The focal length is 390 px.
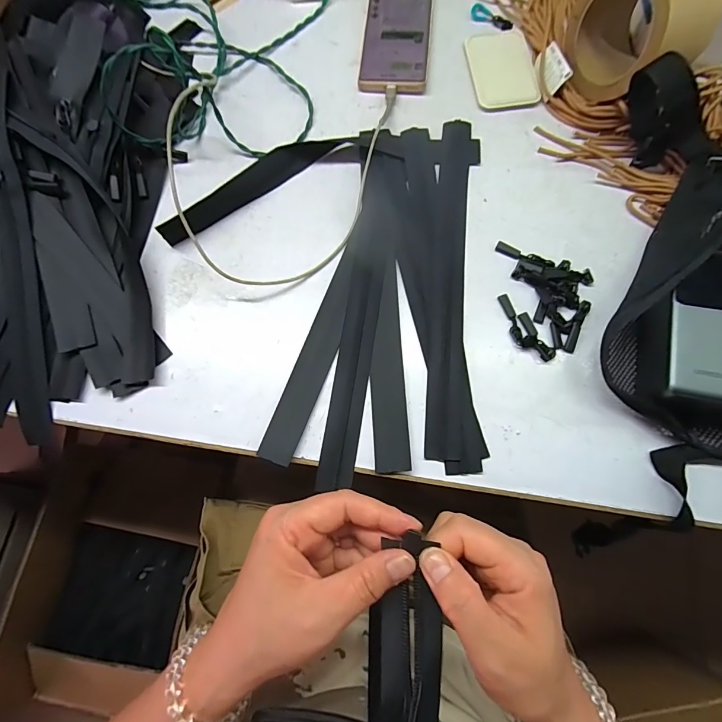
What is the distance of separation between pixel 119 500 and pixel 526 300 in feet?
3.038

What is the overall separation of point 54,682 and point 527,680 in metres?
0.857

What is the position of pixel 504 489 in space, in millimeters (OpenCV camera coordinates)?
(121, 108, 324)

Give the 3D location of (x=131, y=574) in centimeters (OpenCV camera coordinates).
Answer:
(-41.8, 38.8, 69.9)

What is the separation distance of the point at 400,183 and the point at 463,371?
0.676 feet

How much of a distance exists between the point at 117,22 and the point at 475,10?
1.314ft

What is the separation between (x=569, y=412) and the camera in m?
0.342

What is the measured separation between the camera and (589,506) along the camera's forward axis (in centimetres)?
32.2

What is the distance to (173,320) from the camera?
1.229 feet

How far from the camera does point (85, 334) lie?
358 mm

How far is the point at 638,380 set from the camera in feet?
1.124

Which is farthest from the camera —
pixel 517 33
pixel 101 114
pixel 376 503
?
pixel 517 33

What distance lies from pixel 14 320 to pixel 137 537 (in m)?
0.534

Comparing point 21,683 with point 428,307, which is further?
point 21,683

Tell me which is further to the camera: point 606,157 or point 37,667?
point 37,667

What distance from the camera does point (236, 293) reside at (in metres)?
0.380

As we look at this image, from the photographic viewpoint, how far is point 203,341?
1.201 feet

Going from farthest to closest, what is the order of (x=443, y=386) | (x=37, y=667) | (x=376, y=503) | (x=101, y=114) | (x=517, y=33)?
(x=37, y=667)
(x=517, y=33)
(x=101, y=114)
(x=443, y=386)
(x=376, y=503)

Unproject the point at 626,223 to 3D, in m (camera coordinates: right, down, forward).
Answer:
(0.263, -0.136, 0.387)

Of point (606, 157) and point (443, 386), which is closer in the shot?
point (443, 386)

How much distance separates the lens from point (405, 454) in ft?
1.075

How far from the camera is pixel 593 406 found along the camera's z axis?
0.343 m

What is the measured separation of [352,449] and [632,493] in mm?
238
